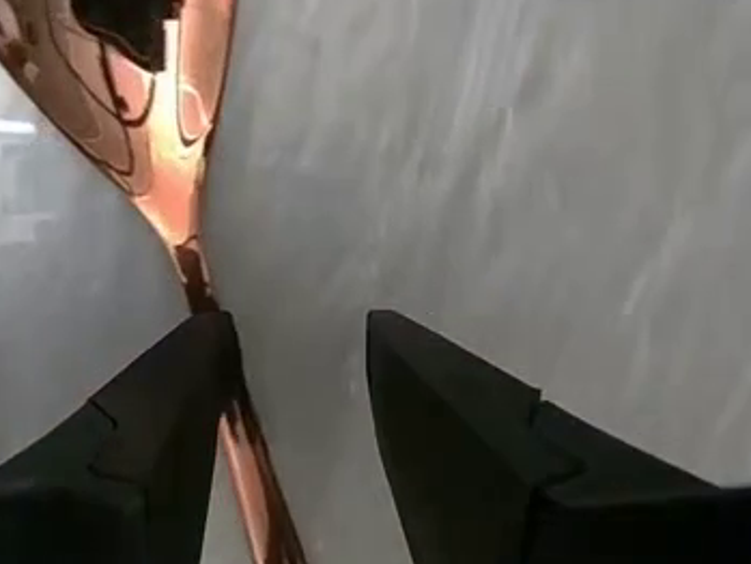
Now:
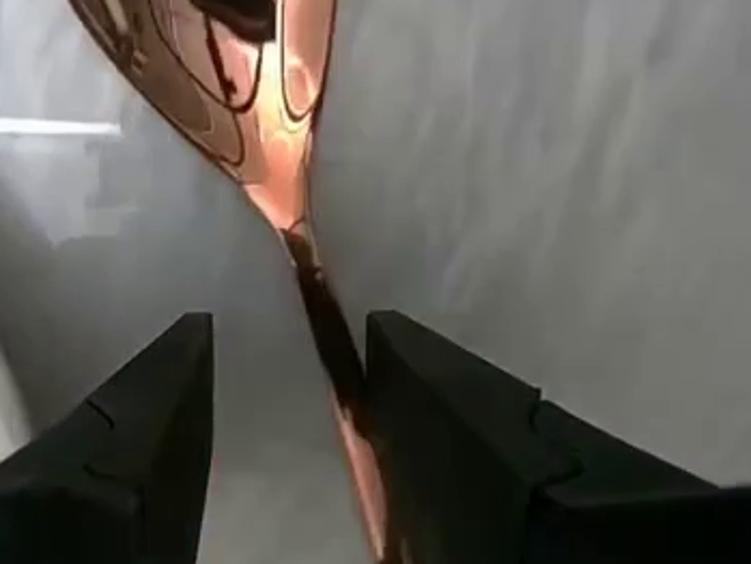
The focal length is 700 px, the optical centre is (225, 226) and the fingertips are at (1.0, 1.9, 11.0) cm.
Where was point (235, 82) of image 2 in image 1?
[127, 99]
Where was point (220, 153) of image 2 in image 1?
[109, 162]
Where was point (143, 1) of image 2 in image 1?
[38, 10]
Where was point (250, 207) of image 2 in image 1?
[139, 219]
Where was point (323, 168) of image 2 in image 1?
[215, 189]
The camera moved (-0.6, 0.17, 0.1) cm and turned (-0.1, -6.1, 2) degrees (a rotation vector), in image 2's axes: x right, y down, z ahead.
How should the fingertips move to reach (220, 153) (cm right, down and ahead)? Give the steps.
Same point in image 1: (109, 162)
Lens distortion: small
With the camera's turn undone = (109, 162) rotated by (0.1, 6.1, -2) degrees = (182, 164)
Disparity in x = 182 - 220 = -38 px
Pixels from centre = 182 - 225 = -43 px
Depth = (focal length × move right - pixels from centre × move ahead) / disparity = (700 × (-0.6) - (-43) × 0.1) / (-38) = (-420 - (-4.3)) / (-38) = -415.7 / (-38) = 10.9 cm
Right of the camera = (x - centre x) × depth / focal length = (220 - 225) × 10.9 / 700 = -0.1 cm
Down from the camera = (y - centre y) × depth / focal length = (153 - 226) × 10.9 / 700 = -1.1 cm
Offset = (right, down, depth) - fingertips = (-0.1, -1.1, 10.9) - (1.0, 1.9, 11.0) = (-1.1, -3.0, -0.1) cm
Between the fingers? no
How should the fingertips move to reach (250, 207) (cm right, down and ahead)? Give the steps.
Same point in image 1: (139, 219)
Lens distortion: small
With the camera's turn undone = (139, 219) rotated by (0.1, 6.1, -2) degrees = (214, 220)
Disparity in x = 214 - 250 = -36 px
Pixels from centre = 214 - 225 = -11 px
Depth = (focal length × move right - pixels from centre × move ahead) / disparity = (700 × (-0.6) - (-11) × 0.1) / (-36) = (-420 - (-1.1)) / (-36) = -418.9 / (-36) = 11.6 cm
Right of the camera = (x - centre x) × depth / focal length = (250 - 225) × 11.6 / 700 = 0.4 cm
Down from the camera = (y - centre y) × depth / focal length = (207 - 226) × 11.6 / 700 = -0.3 cm
Offset = (right, down, depth) - fingertips = (0.4, -0.3, 11.6) - (1.0, 1.9, 11.0) = (-0.6, -2.2, 0.6) cm
Between the fingers? no
